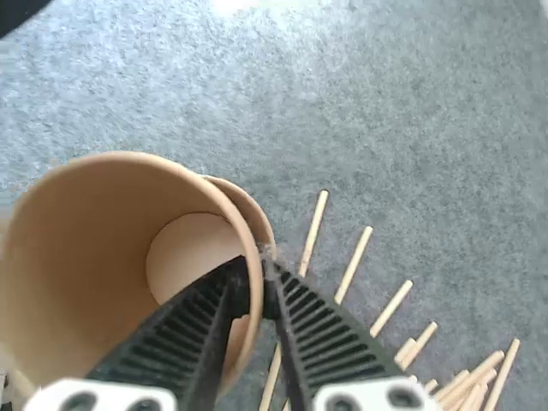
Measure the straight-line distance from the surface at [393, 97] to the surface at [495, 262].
16 centimetres
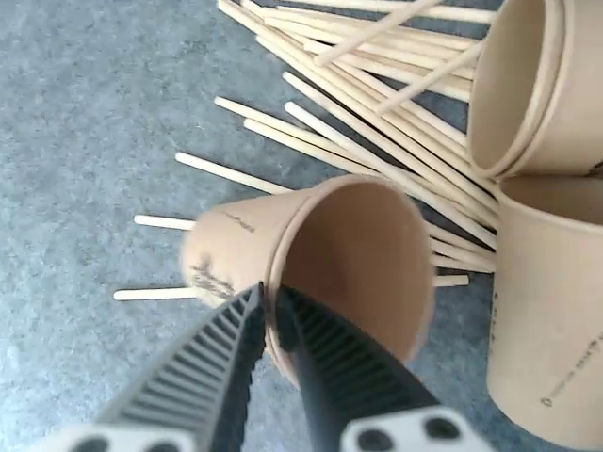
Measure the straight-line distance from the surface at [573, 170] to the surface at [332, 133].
11 centimetres
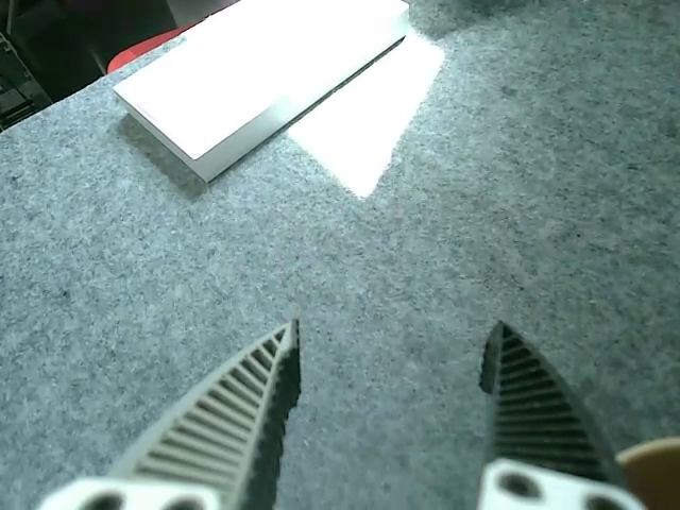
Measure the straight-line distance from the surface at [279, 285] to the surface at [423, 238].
8 centimetres
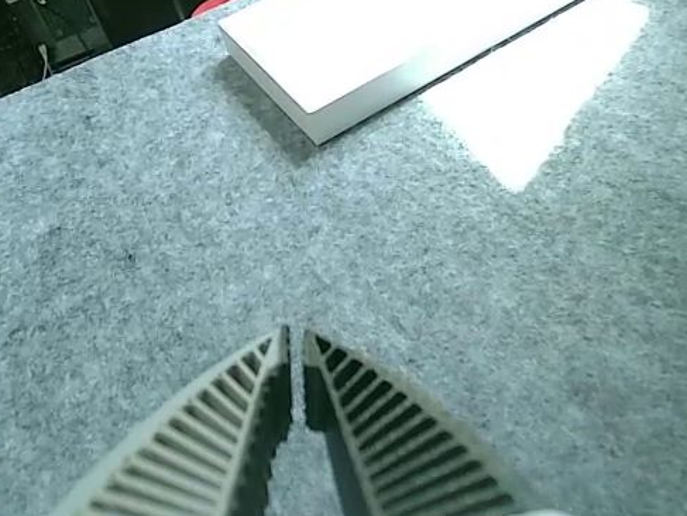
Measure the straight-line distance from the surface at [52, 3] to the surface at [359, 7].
119 centimetres
